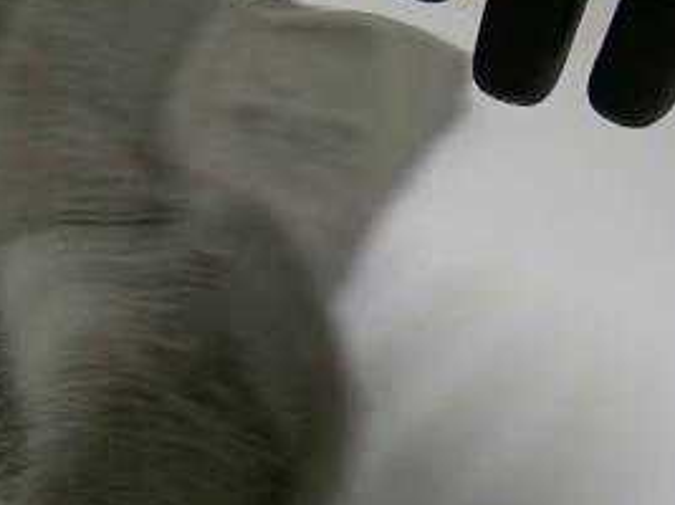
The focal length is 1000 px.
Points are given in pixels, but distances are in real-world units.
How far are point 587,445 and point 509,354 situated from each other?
46 mm

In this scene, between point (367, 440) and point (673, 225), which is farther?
point (673, 225)

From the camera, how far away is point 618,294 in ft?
1.433

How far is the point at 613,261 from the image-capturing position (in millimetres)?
453

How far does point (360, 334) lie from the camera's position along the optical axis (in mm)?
385

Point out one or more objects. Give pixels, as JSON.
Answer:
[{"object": "towel", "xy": [18, 443]}]

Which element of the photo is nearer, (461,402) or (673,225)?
(461,402)

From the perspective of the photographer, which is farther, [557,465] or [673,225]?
[673,225]

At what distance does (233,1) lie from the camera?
0.543m

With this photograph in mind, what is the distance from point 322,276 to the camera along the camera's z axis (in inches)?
15.84

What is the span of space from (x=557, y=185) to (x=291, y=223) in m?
0.139

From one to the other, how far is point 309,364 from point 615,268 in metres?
0.159

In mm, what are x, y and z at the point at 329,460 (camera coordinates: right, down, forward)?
(-3, 71, 339)

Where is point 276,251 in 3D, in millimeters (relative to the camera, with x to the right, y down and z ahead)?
(-25, 0, 409)

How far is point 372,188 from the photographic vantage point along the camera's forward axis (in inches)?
17.75

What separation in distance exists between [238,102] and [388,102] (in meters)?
0.078

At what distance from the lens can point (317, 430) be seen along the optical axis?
0.347 meters

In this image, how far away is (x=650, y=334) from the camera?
0.424 metres
